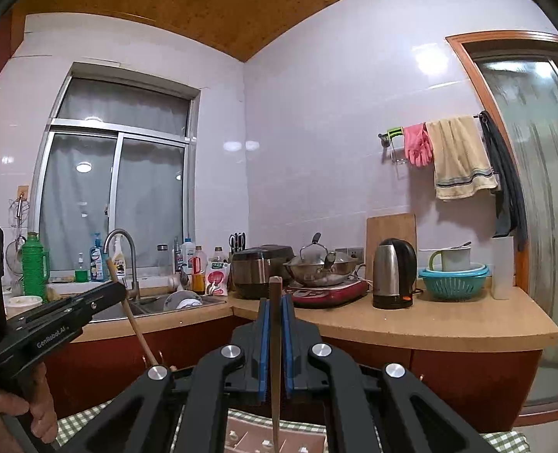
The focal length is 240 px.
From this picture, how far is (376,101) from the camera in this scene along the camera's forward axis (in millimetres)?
1107

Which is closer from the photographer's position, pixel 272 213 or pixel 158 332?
pixel 158 332

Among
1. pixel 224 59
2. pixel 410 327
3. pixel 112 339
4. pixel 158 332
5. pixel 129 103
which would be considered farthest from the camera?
pixel 224 59

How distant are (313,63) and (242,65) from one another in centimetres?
96.6

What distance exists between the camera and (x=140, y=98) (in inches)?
57.23

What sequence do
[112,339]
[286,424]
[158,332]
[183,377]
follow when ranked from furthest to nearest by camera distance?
1. [158,332]
2. [112,339]
3. [286,424]
4. [183,377]

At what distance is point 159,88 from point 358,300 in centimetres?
198.0

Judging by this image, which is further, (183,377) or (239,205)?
(239,205)

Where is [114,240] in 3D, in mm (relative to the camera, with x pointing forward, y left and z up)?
(1146, 959, -61)

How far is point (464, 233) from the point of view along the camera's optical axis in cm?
80.5

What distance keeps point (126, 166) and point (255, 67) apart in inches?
57.76

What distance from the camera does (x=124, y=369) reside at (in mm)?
568

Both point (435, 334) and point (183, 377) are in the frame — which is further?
point (435, 334)

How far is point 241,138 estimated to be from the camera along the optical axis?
1878mm

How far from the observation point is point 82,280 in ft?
3.037

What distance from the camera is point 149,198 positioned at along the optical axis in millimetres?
1471

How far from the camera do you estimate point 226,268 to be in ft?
4.143

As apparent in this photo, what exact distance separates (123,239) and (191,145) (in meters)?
0.838

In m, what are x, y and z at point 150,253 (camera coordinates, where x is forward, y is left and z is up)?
(1.413, 0.856, -0.166)

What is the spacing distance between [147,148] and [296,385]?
1.845m

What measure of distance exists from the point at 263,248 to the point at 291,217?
43.6 centimetres

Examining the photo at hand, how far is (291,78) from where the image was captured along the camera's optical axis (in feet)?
5.096

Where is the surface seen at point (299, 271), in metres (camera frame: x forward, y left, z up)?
(0.954, -0.082, -0.181)
